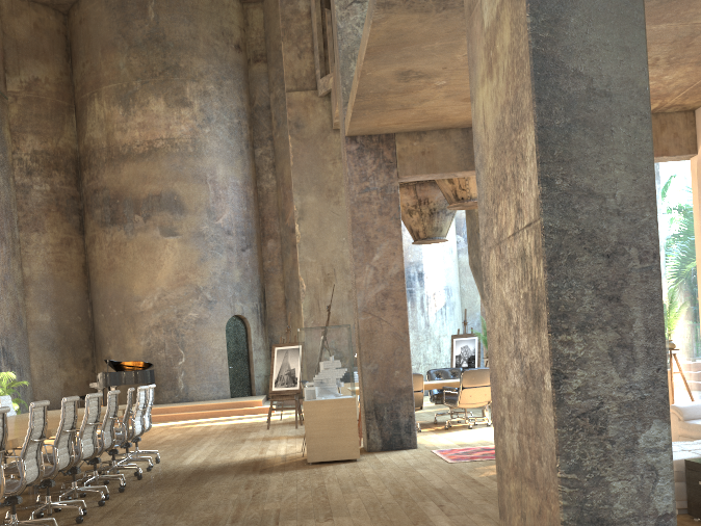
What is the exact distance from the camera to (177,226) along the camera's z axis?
24.6 meters

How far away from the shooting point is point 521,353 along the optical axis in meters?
3.94

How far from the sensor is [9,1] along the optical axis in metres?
25.4

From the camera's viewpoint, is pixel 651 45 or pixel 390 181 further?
pixel 390 181

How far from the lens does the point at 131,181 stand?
81.3 feet

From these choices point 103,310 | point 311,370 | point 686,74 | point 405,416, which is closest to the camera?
point 686,74

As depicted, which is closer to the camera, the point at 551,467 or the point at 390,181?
the point at 551,467

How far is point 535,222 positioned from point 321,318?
14573 mm

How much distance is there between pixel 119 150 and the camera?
25.0 m

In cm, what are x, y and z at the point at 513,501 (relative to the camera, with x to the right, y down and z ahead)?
(77, 111, 422)

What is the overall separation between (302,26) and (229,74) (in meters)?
7.70

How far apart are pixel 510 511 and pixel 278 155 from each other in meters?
22.9

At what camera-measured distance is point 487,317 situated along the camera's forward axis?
4602 mm

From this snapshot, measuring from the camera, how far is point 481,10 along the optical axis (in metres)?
4.43

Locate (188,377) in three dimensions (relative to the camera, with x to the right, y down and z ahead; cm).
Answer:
(-434, 306, 2421)

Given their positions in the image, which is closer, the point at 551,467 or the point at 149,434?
the point at 551,467

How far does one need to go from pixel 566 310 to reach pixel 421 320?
70.6 feet

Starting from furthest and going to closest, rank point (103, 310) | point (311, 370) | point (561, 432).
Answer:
point (311, 370), point (103, 310), point (561, 432)

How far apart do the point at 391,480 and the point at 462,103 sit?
435 centimetres

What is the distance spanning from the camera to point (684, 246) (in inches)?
1170

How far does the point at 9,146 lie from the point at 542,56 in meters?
23.3

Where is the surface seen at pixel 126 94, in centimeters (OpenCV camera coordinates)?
(-600, -448, 2501)

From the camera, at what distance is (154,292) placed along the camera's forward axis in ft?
80.1
